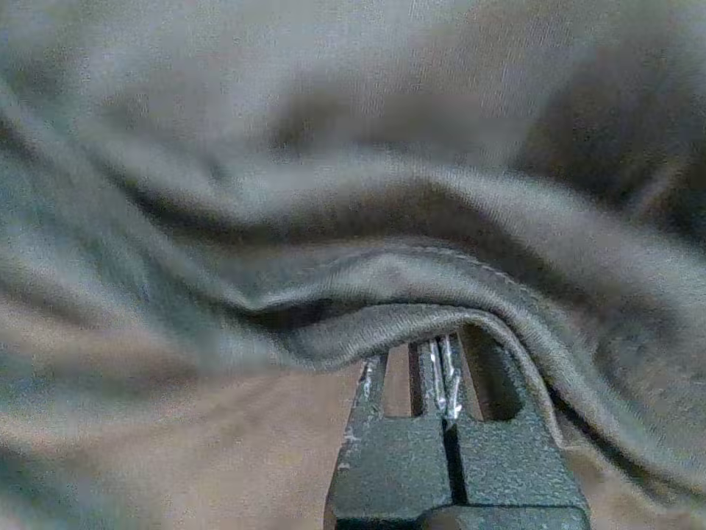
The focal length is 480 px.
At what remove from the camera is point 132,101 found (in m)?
0.125

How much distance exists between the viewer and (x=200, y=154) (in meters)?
0.125

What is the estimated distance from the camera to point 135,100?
0.408 feet

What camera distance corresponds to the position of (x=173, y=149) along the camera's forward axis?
0.126m

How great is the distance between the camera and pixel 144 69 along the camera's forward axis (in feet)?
0.399

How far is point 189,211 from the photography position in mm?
130

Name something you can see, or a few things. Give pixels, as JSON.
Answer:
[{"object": "garment", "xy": [384, 280]}]

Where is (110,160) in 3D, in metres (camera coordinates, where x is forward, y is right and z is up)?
(0.129, -0.063, 0.027)

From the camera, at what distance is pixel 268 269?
129mm

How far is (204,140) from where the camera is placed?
0.124m

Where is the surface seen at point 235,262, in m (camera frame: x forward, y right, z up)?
(0.131, -0.031, 0.001)
